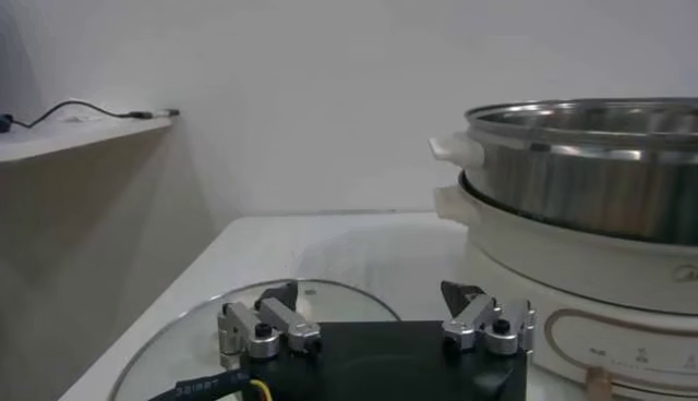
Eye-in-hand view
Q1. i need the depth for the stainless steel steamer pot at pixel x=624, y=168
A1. 232 millimeters

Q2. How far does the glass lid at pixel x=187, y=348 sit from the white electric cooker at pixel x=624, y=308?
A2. 402 millimeters

